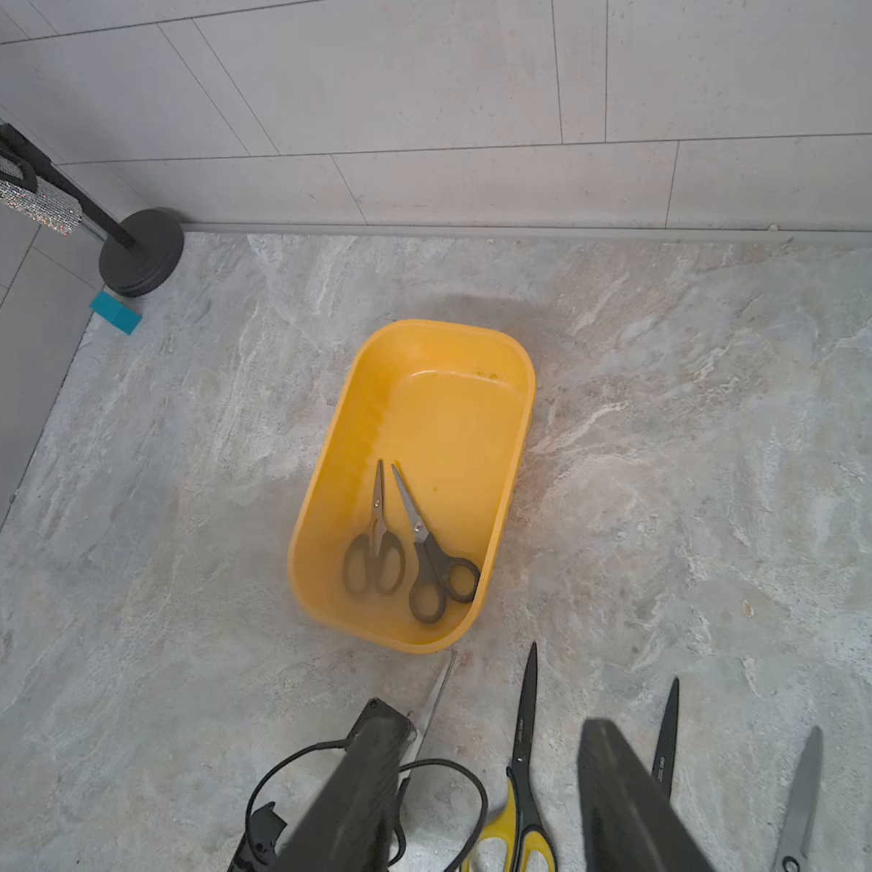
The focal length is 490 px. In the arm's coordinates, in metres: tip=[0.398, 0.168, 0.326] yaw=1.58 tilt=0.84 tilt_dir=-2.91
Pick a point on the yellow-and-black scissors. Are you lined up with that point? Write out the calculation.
Yellow-and-black scissors: pixel (519, 828)
Where the gripper would land if lowered vertically: (583, 676)
Offset right in the image: about -0.051 m
Offset up in the image: about -0.098 m
Image right, in the arm's axes = (cos(yaw), sin(yaw)) = (cos(1.58), sin(1.58)) = (-0.009, 1.000)
Image up, in the arm's axes = (-sin(yaw), cos(yaw)) = (-1.000, -0.009)
Move = offset right * image right + offset up * image up = -0.051 * (-0.009, 1.000) + (-0.098) * (-1.000, -0.009) = (0.098, -0.050) m
Goal = tip + move = (0.398, 0.168) + (0.098, -0.050) = (0.496, 0.118) m
Distance to move = sqrt(0.098^2 + (-0.050)^2) = 0.110 m
Lined up (within 0.02 m)? 0.110 >= 0.02, so no
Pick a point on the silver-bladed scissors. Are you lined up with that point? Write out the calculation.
Silver-bladed scissors: pixel (801, 833)
Where the gripper would land if lowered vertically: (583, 676)
Offset right in the image: about 0.138 m
Offset up in the image: about -0.087 m
Image right, in the arm's axes = (cos(yaw), sin(yaw)) = (cos(1.58), sin(1.58)) = (-0.009, 1.000)
Image up, in the arm's axes = (-sin(yaw), cos(yaw)) = (-1.000, -0.009)
Move = offset right * image right + offset up * image up = 0.138 * (-0.009, 1.000) + (-0.087) * (-1.000, -0.009) = (0.086, 0.139) m
Goal = tip + move = (0.398, 0.168) + (0.086, 0.139) = (0.484, 0.307) m
Distance to move = sqrt(0.086^2 + 0.139^2) = 0.163 m
Lined up (within 0.02 m)? 0.163 >= 0.02, so no
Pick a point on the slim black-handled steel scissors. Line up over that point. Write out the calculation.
Slim black-handled steel scissors: pixel (365, 558)
Where the gripper would land if lowered vertically: (583, 676)
Offset right in the image: about -0.194 m
Offset up in the image: about 0.091 m
Image right, in the arm's axes = (cos(yaw), sin(yaw)) = (cos(1.58), sin(1.58)) = (-0.009, 1.000)
Image up, in the arm's axes = (-sin(yaw), cos(yaw)) = (-1.000, -0.009)
Move = offset right * image right + offset up * image up = -0.194 * (-0.009, 1.000) + 0.091 * (-1.000, -0.009) = (-0.089, -0.195) m
Goal = tip + move = (0.398, 0.168) + (-0.089, -0.195) = (0.309, -0.027) m
Distance to move = sqrt((-0.089)^2 + (-0.195)^2) = 0.214 m
Already lined up (within 0.02 m)? 0.214 >= 0.02, so no
